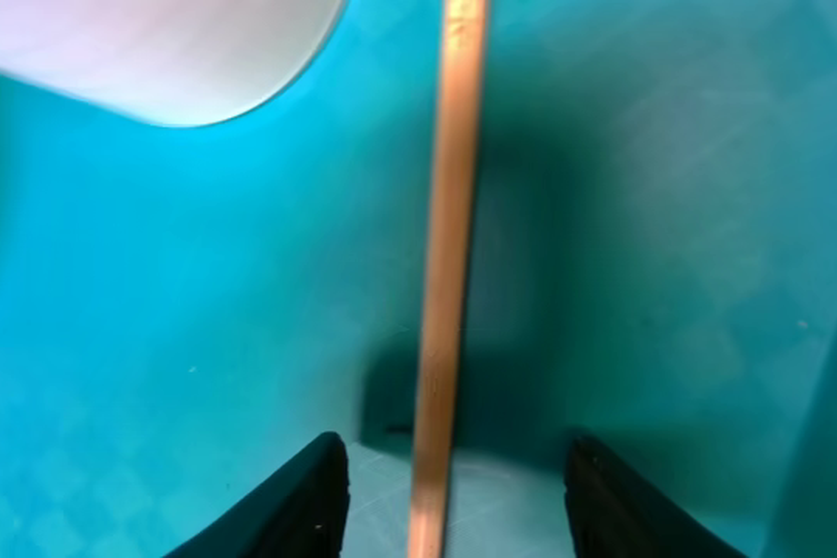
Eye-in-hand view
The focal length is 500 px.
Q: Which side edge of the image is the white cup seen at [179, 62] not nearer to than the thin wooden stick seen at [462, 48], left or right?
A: right
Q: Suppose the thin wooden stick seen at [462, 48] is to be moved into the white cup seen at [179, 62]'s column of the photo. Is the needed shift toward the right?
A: no
